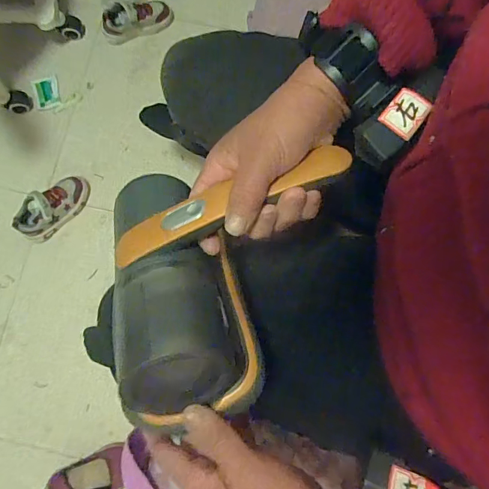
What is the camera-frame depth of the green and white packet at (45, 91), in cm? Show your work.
Edges: (44, 78), (50, 108)
Actual span parallel to the image plane ≈ 8.7 cm
Span in pixels = √((50 - 44)² + (108 - 78)²) = 31 px
Focal length ≈ 430 px
Depth = focal length × actual span / span in pixels = 430 × 8.7 / 31 = 120.7 cm
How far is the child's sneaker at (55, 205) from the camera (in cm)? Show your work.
Edges: (19, 233), (84, 178)
Actual span parallel to the image plane ≈ 21.4 cm
Span in pixels = √((84 - 19)² + (233 - 178)²) = 85 px
Depth = focal length × actual span / span in pixels = 430 × 21.4 / 85 = 108.3 cm
